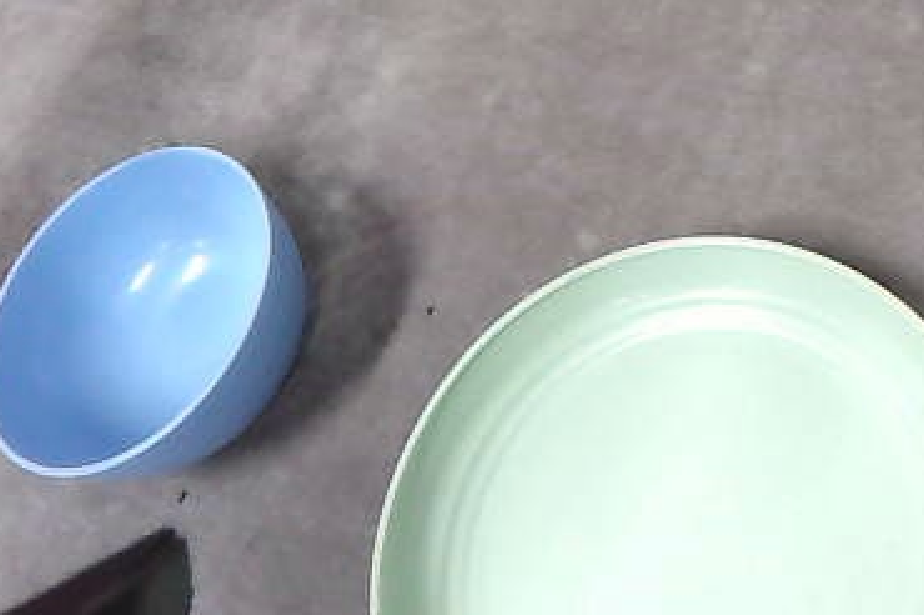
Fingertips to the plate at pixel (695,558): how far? That's about 23.1 centimetres.
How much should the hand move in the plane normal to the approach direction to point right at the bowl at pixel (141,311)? Move 19.6 centimetres left and 11.0 centimetres down.
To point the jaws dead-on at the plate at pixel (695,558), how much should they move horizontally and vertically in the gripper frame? Go 2.8 centimetres right and 13.0 centimetres down.
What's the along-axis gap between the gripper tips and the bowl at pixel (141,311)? That'd be 34.2 centimetres.
